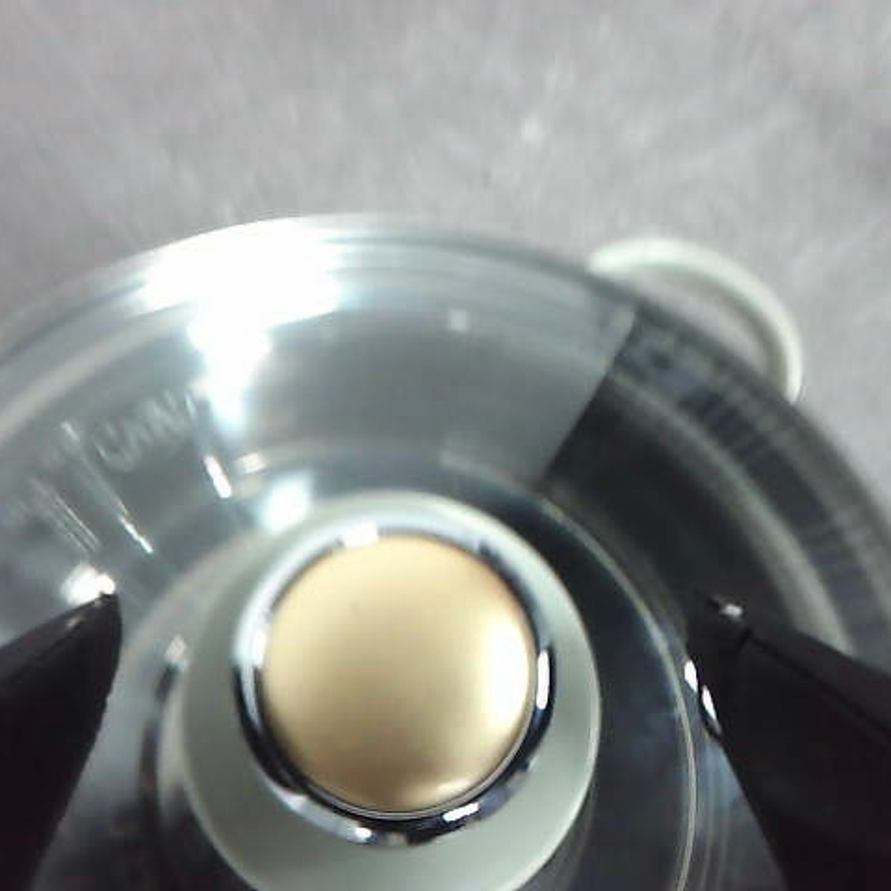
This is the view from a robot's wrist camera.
Query: What move in the gripper's own frame would carry the fingertips to the knob seen at (396, 678)?
Result: left by 0.1cm / down by 0.2cm / back by 1.4cm
